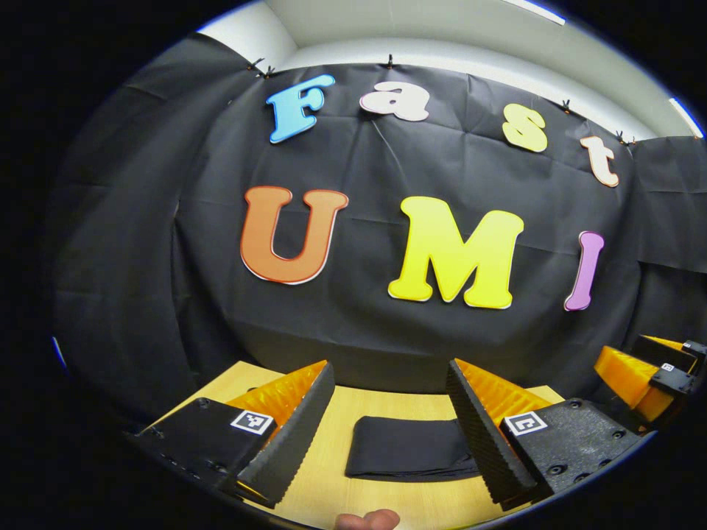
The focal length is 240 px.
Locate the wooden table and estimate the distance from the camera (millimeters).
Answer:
(384, 400), 550 millimeters

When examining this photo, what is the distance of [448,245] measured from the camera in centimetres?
53.2

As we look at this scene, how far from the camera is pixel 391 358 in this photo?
55.1 cm

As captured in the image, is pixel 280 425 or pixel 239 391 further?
pixel 239 391

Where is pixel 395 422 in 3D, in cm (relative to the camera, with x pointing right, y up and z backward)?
(7.6, -41.9, -43.3)

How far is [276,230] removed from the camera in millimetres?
612

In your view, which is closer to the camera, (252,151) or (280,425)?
(280,425)

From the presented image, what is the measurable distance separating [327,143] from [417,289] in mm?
523

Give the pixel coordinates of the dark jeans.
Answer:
(410, 449)

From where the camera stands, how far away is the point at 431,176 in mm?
544

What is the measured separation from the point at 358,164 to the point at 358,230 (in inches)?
8.31

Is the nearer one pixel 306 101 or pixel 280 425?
pixel 280 425

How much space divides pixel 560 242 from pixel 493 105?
0.560 m

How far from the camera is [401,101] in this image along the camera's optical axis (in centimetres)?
56.3

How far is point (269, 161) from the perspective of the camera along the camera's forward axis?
621 mm

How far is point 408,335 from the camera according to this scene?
0.544m

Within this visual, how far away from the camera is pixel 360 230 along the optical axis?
0.579 meters

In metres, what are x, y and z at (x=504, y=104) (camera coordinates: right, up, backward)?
(0.470, 0.639, -0.496)

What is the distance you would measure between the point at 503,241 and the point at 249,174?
759 millimetres
